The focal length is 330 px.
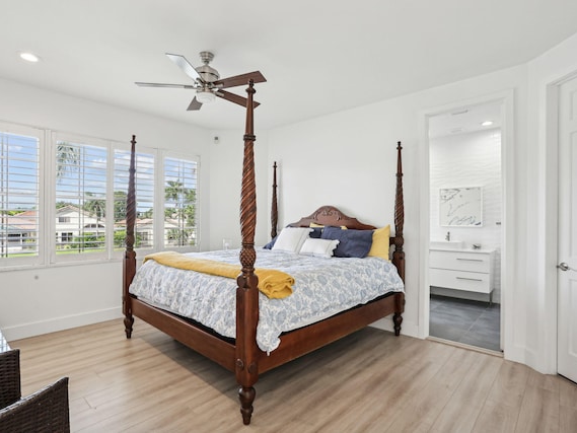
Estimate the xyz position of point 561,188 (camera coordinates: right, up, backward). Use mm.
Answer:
(2318, 241, -2888)

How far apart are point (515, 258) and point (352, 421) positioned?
2230 millimetres

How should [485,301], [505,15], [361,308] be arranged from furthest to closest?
[485,301] → [361,308] → [505,15]

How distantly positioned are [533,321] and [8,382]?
3.83 metres

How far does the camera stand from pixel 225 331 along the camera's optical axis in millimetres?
2318

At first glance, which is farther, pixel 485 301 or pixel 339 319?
pixel 485 301

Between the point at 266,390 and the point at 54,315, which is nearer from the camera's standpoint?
the point at 266,390

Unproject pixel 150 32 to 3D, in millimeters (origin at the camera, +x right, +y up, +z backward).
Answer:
(-1078, 1431, -2505)

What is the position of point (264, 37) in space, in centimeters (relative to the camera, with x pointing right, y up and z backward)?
(-20, 143, -260)

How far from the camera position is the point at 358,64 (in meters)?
3.11

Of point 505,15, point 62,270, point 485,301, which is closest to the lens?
point 505,15

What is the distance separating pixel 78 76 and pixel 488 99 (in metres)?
4.19

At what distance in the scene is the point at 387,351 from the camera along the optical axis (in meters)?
3.38

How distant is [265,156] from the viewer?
5480 mm

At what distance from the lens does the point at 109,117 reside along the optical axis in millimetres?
4187

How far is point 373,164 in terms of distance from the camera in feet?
13.9

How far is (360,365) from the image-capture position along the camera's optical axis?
3033mm

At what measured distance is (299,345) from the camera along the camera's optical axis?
252 centimetres

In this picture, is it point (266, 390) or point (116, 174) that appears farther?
point (116, 174)

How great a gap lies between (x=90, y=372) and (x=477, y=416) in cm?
301

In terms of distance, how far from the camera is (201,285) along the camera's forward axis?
2641 millimetres

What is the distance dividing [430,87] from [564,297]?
2.41m

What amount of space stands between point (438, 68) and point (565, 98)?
105 cm
